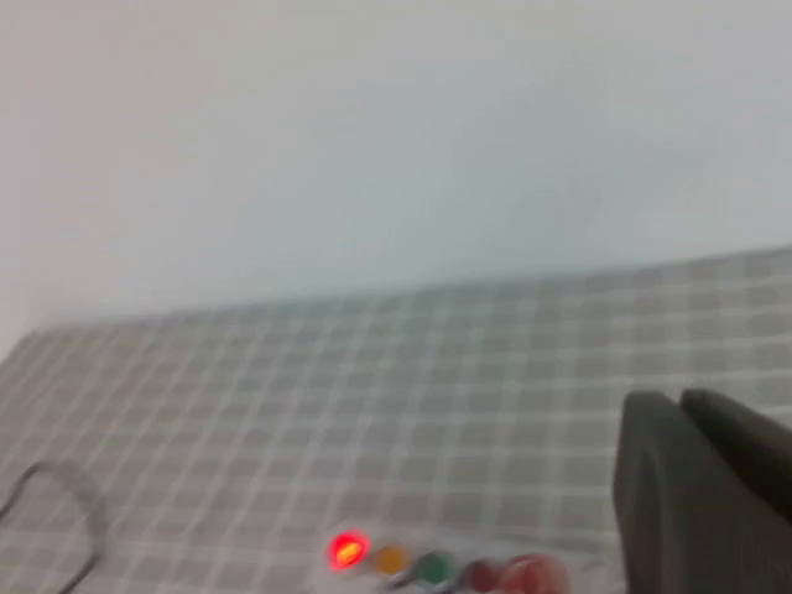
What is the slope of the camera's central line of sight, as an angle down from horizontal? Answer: approximately 34 deg
